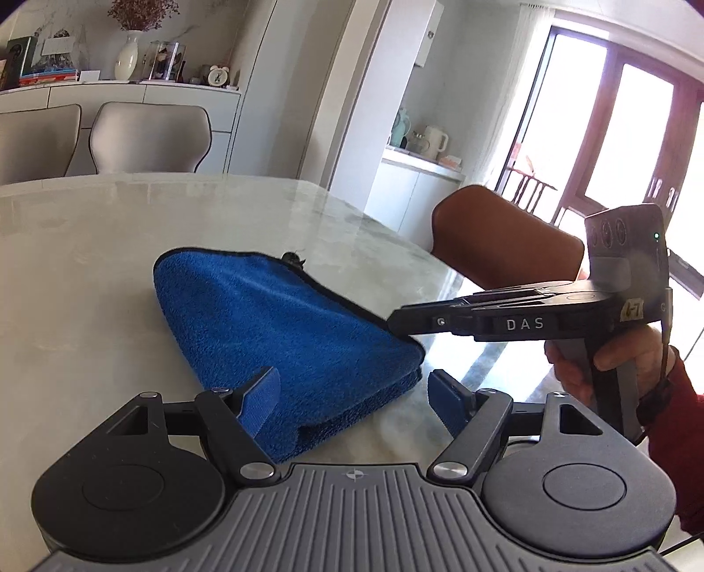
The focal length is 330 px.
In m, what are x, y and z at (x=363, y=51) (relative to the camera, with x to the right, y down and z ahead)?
(0.051, -1.030, 1.107)

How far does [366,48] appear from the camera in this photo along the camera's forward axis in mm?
1090

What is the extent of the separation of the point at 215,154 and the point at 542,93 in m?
2.091

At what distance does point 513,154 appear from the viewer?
1.926 meters

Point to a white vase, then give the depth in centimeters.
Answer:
(126,62), 84.6 centimeters

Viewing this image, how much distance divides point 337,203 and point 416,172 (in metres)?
1.373

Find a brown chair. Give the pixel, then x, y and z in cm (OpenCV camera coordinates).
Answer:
(502, 238), at (41.9, -15.9, 83.5)

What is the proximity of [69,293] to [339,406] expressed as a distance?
245 mm

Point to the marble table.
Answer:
[75, 282]

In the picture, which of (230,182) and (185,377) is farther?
(230,182)

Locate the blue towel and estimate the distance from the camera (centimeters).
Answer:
[282, 326], 22.7 centimeters

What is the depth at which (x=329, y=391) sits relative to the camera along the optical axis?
7.38 inches

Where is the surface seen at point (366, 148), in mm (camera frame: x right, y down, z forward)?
(69, -662, 1380)

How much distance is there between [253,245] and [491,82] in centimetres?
220.9

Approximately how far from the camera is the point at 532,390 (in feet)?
0.952

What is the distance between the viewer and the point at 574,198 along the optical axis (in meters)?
1.670

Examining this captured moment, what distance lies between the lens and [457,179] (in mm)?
2118

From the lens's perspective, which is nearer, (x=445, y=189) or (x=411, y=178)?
(x=411, y=178)

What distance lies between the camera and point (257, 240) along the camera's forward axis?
39.6cm

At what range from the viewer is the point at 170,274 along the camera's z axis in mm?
228

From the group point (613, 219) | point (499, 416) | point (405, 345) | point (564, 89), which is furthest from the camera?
point (564, 89)
